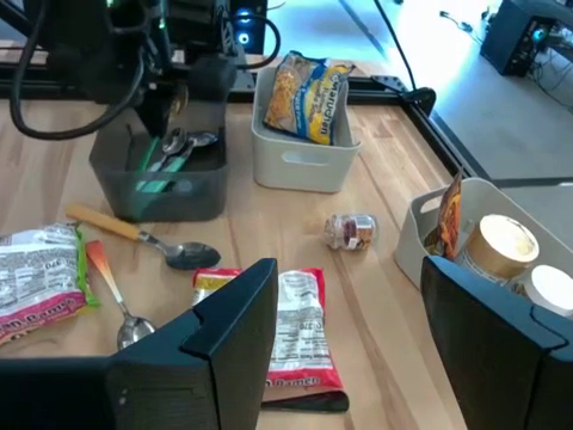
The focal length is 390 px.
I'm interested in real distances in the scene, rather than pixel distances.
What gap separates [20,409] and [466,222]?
50.8 cm

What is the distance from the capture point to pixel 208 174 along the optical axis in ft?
1.336

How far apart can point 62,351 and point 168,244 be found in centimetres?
13.9

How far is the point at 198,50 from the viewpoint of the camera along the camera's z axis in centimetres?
57.6

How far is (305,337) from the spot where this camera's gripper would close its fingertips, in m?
0.250

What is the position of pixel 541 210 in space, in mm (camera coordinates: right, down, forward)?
(1328, -22, 1900)

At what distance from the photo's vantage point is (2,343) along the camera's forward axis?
336mm

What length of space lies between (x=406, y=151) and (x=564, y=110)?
298.1cm

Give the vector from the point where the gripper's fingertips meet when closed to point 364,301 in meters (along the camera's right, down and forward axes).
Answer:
(0.064, 0.075, 0.305)

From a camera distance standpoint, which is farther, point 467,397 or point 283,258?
point 283,258

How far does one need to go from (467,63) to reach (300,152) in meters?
3.316

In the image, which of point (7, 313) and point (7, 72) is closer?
point (7, 313)

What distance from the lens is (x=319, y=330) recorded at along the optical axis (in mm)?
346

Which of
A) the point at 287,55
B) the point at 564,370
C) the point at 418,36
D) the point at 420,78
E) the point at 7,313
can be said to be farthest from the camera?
the point at 418,36

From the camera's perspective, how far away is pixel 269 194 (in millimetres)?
514

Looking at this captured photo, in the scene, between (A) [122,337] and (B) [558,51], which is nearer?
(A) [122,337]

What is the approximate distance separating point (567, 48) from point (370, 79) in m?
3.234

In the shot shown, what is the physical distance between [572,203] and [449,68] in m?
1.558

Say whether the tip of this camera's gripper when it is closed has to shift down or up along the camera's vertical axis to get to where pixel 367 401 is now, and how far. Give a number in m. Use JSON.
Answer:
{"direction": "down", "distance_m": 0.148}

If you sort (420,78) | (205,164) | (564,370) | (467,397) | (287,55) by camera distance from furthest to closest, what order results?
(420,78) → (287,55) → (205,164) → (467,397) → (564,370)

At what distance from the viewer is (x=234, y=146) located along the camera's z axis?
0.578 metres

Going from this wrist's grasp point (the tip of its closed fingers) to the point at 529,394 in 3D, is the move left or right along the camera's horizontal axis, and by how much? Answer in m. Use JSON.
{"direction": "right", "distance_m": 0.022}

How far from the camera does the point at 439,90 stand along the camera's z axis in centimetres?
271.8

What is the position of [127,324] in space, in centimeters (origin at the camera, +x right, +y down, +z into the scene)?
(-14.1, 9.7, 35.9)

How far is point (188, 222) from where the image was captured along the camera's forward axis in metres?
0.463

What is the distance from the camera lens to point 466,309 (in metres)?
0.084

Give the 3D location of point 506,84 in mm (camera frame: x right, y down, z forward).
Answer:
(1785, -1060, 2973)
